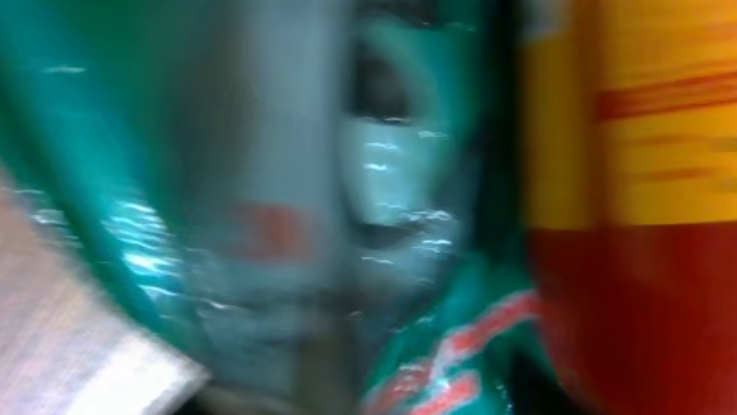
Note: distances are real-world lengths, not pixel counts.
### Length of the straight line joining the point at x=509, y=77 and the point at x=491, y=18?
approx. 1.7 cm

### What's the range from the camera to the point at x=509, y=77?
approx. 12.9 cm

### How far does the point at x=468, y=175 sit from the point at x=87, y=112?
approx. 11.5 cm

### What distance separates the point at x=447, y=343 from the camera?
approx. 13.4 cm

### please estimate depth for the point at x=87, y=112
approx. 14.8 cm

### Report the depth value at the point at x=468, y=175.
approx. 13.5 cm

